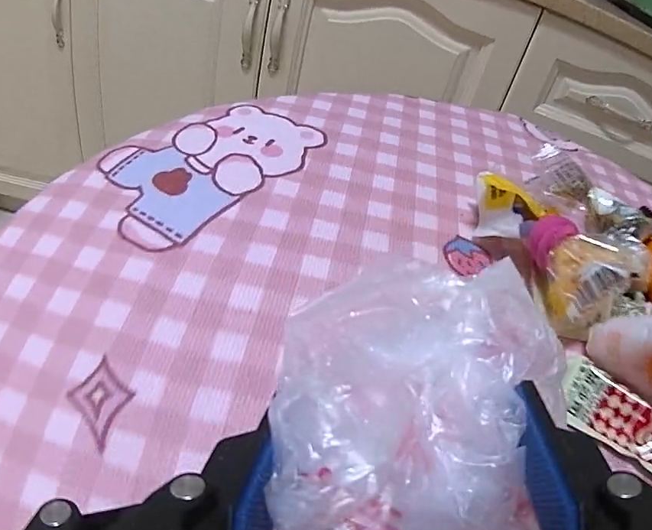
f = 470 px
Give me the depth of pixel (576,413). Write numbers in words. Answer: Seventeen centimetres
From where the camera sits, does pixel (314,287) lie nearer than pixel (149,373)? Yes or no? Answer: No
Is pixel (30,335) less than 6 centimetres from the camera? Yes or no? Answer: No
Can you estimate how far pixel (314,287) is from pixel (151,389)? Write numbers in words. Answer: Eight centimetres
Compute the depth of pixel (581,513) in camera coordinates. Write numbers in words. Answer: Six centimetres
